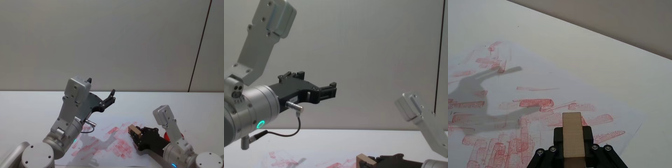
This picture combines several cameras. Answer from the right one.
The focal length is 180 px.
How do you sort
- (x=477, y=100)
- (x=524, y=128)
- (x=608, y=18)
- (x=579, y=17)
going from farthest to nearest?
(x=579, y=17), (x=608, y=18), (x=477, y=100), (x=524, y=128)

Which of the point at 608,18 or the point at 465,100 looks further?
the point at 608,18

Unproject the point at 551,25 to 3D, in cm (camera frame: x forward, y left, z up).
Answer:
(40.7, 1.9, 12.9)

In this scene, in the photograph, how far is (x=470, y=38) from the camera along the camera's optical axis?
358mm

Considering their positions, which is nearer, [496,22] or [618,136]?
[618,136]

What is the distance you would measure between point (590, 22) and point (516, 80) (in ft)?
0.721

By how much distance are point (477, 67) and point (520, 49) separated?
0.079 m

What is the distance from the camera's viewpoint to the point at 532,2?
1.556ft

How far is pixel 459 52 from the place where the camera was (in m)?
0.323

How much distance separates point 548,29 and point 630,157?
0.978 ft

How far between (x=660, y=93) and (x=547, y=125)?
161 mm

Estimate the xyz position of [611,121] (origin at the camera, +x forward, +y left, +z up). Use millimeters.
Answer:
(212, -61, -45)

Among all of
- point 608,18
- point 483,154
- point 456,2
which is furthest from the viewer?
point 456,2

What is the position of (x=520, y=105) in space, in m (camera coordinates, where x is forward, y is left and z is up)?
(0.231, 0.049, -0.027)

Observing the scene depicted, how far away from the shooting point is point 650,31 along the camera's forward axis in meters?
0.323

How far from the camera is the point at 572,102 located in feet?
0.770

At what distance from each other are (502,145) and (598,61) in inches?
7.66

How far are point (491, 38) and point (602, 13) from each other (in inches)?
8.78

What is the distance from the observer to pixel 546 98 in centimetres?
24.0

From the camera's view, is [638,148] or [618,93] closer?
[638,148]

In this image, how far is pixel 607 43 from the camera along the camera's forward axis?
13.71 inches

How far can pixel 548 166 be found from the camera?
0.127m

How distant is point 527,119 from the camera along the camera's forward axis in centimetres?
21.5
